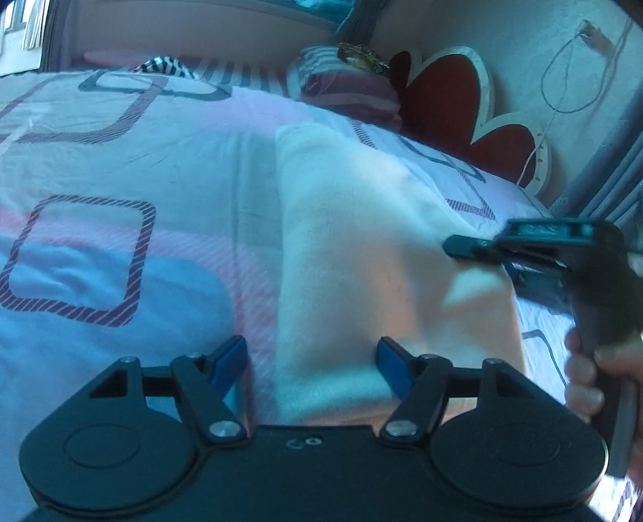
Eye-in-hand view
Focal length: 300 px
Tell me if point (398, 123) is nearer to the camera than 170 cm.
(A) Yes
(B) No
A

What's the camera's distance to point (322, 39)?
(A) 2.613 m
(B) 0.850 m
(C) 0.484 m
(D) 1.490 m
D

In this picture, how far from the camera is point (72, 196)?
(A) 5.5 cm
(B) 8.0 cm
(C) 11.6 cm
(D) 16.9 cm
D

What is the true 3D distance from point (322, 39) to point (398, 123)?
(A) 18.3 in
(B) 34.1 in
B

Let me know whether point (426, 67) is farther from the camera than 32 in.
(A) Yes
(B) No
A

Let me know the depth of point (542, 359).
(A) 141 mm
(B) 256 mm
B

